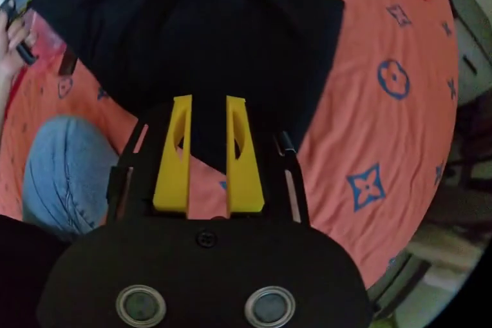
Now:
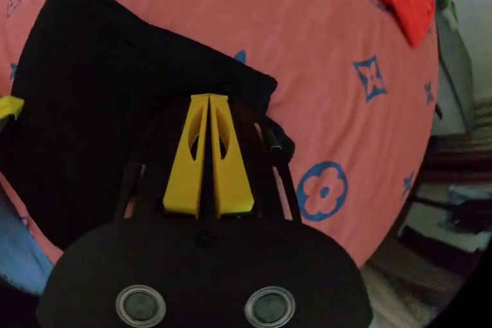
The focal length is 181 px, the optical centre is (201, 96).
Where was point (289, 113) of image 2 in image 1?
[357, 37]
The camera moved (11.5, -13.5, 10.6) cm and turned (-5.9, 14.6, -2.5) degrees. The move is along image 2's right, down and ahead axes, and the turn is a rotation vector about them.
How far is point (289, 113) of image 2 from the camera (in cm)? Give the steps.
Same point in image 1: (357, 37)
Lens distortion: too large to triangulate
Depth by eye ≈ 17.6 cm
